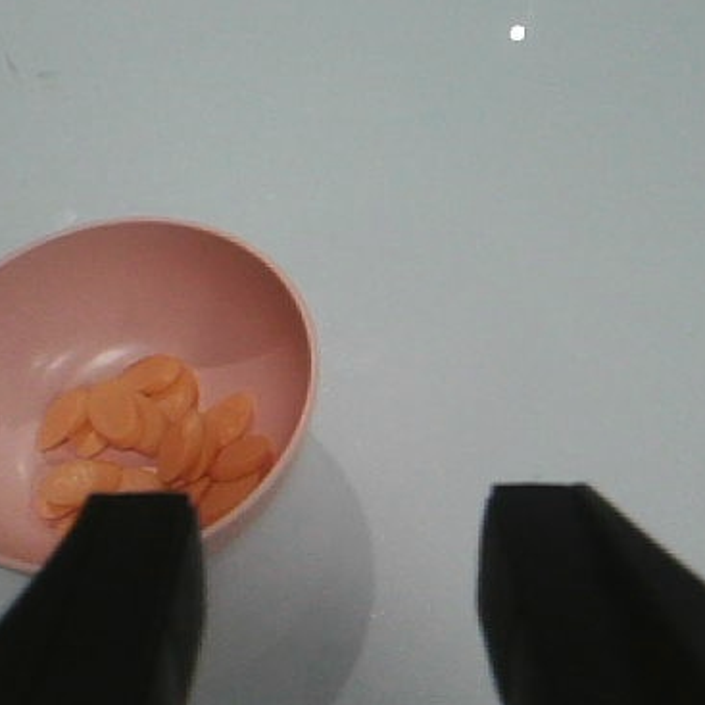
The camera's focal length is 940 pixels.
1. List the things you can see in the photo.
A pink bowl holding thin orange slices, a pale grey surface, and two dark gripper fingers.
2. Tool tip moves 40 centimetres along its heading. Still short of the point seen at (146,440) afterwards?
no
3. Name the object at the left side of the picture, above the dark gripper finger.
It is a pink bowl with orange slices in it.
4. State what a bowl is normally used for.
It is normally used for holding or serving food.
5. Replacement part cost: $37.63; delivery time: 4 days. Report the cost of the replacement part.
$37.63
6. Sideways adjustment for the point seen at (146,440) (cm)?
left by 6.5
